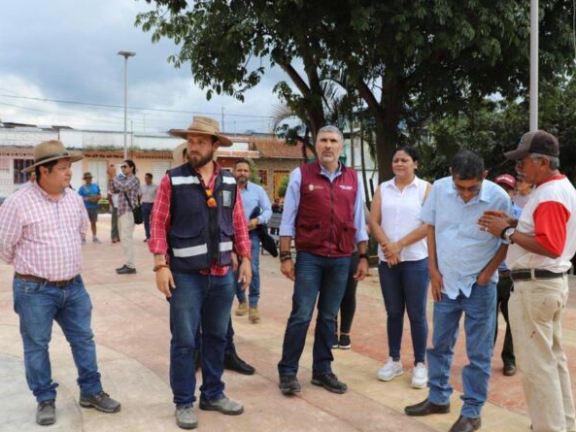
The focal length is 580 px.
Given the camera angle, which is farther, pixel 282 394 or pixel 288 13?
pixel 288 13

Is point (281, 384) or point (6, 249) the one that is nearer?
point (6, 249)

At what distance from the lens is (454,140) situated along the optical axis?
13.2 m

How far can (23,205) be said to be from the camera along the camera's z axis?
139 inches

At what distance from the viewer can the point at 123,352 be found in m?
5.16

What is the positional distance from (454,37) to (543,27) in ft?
8.32

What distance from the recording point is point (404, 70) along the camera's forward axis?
35.8 feet

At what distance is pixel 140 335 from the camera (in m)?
5.76

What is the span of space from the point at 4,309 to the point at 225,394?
390 centimetres

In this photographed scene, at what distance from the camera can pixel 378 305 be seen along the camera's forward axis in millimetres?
7445

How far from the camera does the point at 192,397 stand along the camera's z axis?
369cm

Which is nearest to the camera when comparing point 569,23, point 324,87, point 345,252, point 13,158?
point 345,252

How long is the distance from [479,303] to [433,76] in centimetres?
746

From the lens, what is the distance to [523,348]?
3.29 m

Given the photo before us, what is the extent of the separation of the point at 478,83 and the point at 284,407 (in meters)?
8.65

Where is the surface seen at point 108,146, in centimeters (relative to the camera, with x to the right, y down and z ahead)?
(-1150, -447, 3681)

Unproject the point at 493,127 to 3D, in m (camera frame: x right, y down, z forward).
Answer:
(6.87, -2.95, 19.84)

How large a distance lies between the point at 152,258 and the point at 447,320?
856 centimetres

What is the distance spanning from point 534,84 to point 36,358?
776 centimetres

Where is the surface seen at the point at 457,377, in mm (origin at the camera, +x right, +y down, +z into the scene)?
(1347, 1281, 4697)

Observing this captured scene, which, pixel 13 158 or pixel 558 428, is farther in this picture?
pixel 13 158

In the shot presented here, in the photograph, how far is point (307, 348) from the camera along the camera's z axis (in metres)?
5.46

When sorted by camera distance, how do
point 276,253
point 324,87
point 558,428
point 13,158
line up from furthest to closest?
1. point 13,158
2. point 324,87
3. point 276,253
4. point 558,428
